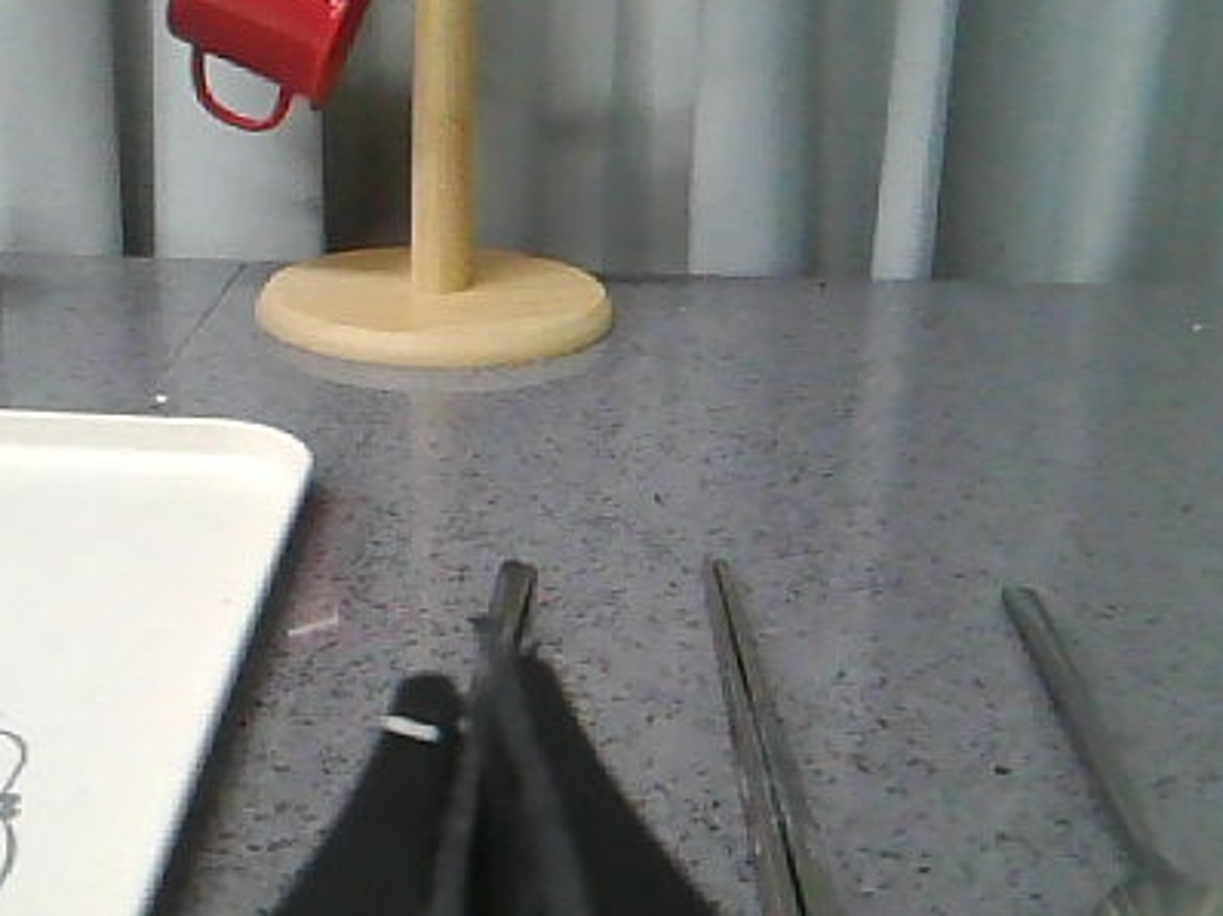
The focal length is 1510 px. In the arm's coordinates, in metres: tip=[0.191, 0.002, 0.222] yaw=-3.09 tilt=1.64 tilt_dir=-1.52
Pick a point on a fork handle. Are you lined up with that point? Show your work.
Fork handle: pixel (511, 591)
Going straight down, the gripper lands: below the picture
Offset right in the picture ≈ 0.007 m
Offset up in the picture ≈ 0.255 m
Picture right, in the arm's axes = (cos(yaw), sin(yaw)) = (cos(-3.09), sin(-3.09)) = (-0.999, -0.052)
Picture up, in the arm's axes = (-sin(yaw), cos(yaw)) = (0.052, -0.999)
Move = offset right · picture right + offset up · picture up = 0.007 · (-0.999, -0.052) + 0.255 · (0.052, -0.999) = (0.006, -0.255) m
Goal = tip + move = (0.191, 0.002) + (0.006, -0.255) = (0.197, -0.253) m
Length of the move = √(0.006² + (-0.255)²) = 0.255 m
Lined up (within 0.02 m)? 0.255 ≥ 0.02, so no
